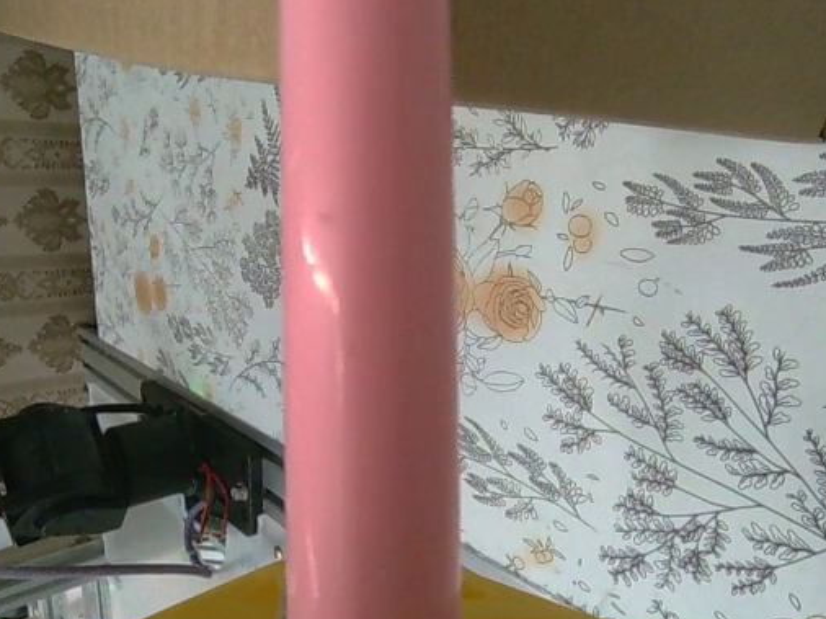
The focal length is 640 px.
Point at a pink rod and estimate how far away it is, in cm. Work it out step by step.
Position in the image: (366, 333)
Endpoints: (284, 350), (456, 348)
Size in the image = √((456 − 284)² + (350 − 348)²) = 172 px
Physical size ≈ 1.3 cm
Distance = focal length × physical size ÷ size in the image = 640 × 1.3 ÷ 172 = 4.8 cm
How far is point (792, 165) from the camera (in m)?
0.170
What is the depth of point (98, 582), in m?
0.864
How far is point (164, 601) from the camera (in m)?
0.650
